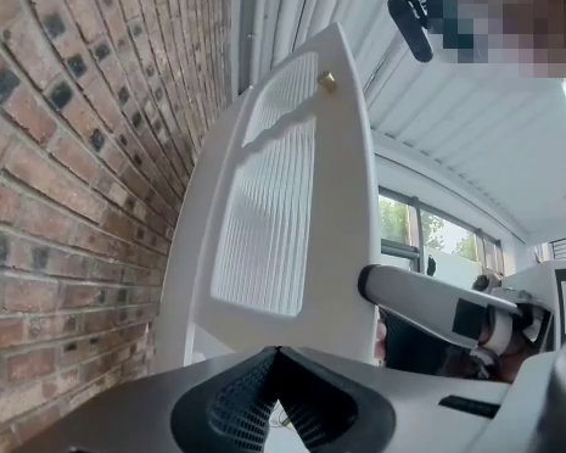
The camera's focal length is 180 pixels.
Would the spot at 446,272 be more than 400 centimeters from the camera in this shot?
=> No.
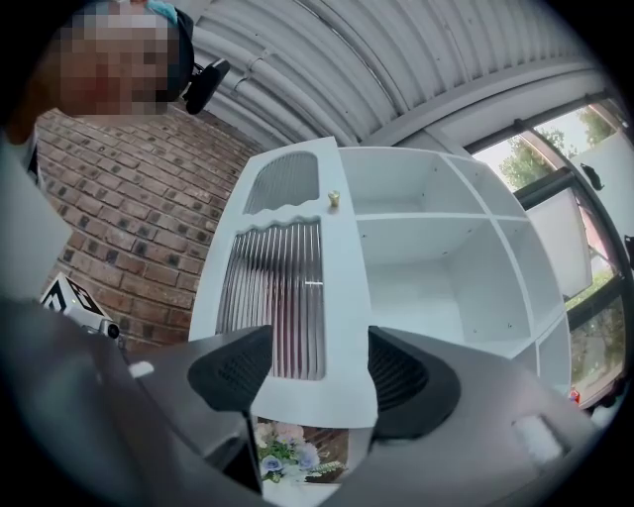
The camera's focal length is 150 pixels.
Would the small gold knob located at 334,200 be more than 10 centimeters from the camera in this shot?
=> Yes.
